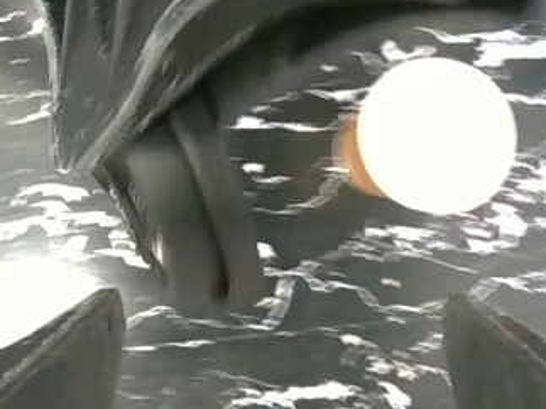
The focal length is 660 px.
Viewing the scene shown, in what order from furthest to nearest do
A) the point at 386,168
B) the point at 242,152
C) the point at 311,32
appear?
the point at 242,152
the point at 386,168
the point at 311,32

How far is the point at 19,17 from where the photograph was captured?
42.1 cm

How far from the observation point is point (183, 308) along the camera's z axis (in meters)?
0.44

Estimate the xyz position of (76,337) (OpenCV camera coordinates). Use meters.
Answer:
(-0.034, 0.023, 0.115)

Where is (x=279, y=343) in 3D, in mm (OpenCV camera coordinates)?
(5, 95, 449)

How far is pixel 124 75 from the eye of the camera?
14.1cm

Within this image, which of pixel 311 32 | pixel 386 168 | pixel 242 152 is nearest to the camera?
pixel 311 32

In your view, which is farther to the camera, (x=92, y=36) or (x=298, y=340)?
(x=298, y=340)

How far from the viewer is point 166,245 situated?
0.17 meters

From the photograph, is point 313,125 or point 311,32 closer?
point 311,32

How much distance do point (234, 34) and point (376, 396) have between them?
0.39m

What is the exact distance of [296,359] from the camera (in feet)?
1.48

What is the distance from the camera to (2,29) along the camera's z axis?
1.372ft

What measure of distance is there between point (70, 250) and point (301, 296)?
0.509ft

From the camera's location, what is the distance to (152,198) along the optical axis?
0.16 m

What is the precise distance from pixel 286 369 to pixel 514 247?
0.19 metres

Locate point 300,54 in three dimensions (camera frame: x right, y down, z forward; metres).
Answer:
(0.006, -0.031, 0.139)

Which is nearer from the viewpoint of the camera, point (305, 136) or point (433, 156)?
point (433, 156)

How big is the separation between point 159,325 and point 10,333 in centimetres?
9.1

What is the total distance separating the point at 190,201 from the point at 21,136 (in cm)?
29.5

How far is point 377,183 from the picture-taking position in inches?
14.64

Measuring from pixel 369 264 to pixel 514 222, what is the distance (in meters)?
0.12

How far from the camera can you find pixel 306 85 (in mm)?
458
